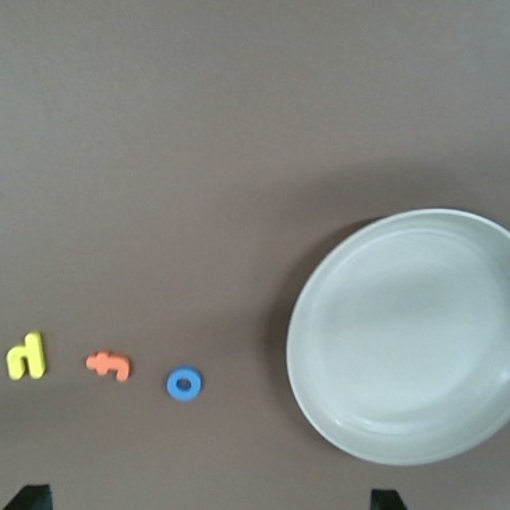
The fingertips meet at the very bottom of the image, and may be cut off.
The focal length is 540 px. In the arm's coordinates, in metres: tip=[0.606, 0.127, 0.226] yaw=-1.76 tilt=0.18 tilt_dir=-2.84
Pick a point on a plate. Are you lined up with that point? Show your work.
Plate: pixel (420, 329)
Spot straight below the gripper: (205, 300)
Error right in the picture ≈ 0.161 m
Error up in the picture ≈ -0.027 m
Picture right, in the arm's axes = (cos(yaw), sin(yaw)) = (cos(-1.76), sin(-1.76)) = (-0.188, -0.982)
Picture up, in the arm's axes = (-sin(yaw), cos(yaw)) = (0.982, -0.188)
Move = error right × picture right + error up × picture up = 0.161 × (-0.188, -0.982) + (-0.027) × (0.982, -0.188) = (-0.057, -0.153) m
Goal = tip + move = (0.606, 0.127) + (-0.057, -0.153) = (0.549, -0.026) m
Distance to move = √((-0.057)² + (-0.153)²) = 0.163 m
Lined up (within 0.02 m)? 0.163 ≥ 0.02, so no
